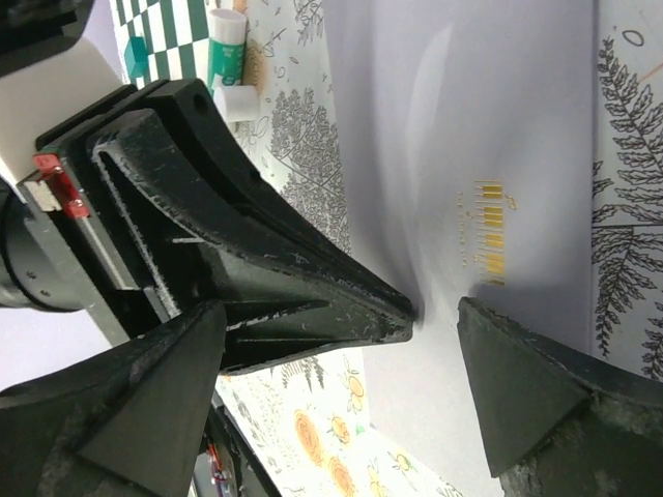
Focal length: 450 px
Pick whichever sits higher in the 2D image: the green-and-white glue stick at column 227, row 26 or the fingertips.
the green-and-white glue stick at column 227, row 26
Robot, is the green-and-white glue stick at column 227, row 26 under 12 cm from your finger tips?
nope
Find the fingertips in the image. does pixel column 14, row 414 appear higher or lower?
lower
